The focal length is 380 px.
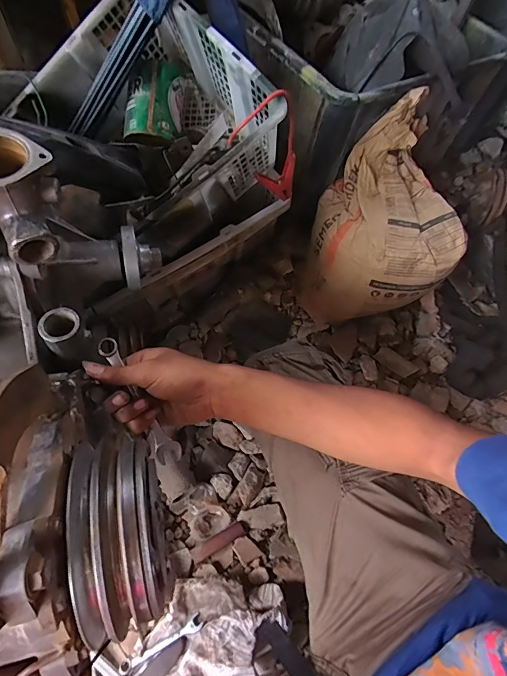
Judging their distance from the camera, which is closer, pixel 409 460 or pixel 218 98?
pixel 409 460

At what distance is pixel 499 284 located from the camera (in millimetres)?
873

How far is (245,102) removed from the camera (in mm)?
598

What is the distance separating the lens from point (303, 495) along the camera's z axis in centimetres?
49.0

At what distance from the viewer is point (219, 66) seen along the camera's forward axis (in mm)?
598

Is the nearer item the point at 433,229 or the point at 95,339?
the point at 95,339

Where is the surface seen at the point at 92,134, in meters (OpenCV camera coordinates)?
(-0.285, -0.359, 0.665)

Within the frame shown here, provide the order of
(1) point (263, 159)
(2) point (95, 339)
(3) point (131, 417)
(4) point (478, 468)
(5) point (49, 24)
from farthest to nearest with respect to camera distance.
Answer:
1. (5) point (49, 24)
2. (1) point (263, 159)
3. (2) point (95, 339)
4. (3) point (131, 417)
5. (4) point (478, 468)

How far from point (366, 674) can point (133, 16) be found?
0.882 m

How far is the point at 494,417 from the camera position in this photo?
2.554 ft

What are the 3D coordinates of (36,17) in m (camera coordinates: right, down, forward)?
(-0.403, -0.595, 0.701)

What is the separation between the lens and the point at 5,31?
63.4cm

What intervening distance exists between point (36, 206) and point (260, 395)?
0.259 meters

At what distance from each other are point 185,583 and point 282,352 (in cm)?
43.2

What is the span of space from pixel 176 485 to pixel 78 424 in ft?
1.265

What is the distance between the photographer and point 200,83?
69.2 cm

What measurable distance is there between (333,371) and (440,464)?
0.696 feet

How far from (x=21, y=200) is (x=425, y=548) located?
53.2cm

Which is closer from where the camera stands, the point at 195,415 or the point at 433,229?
the point at 195,415

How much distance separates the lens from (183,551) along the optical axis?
0.678m

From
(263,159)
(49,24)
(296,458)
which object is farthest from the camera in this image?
(49,24)

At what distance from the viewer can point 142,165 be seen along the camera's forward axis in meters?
0.629

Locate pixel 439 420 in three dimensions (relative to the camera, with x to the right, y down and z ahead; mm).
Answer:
(187, 83, 379)
